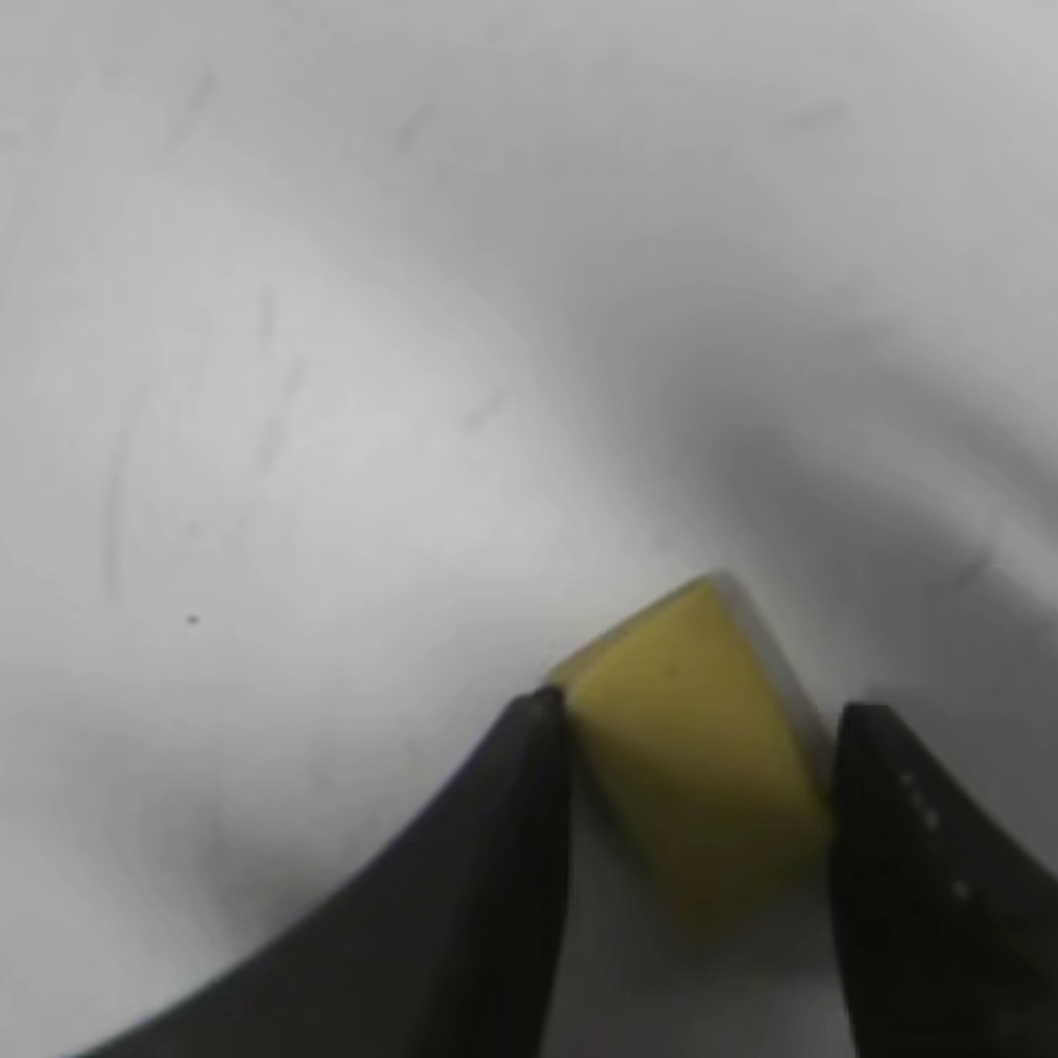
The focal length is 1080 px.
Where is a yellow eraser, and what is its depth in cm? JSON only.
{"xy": [688, 748], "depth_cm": 11.1}
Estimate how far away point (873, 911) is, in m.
0.097
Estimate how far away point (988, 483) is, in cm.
12.4
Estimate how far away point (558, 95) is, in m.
0.121
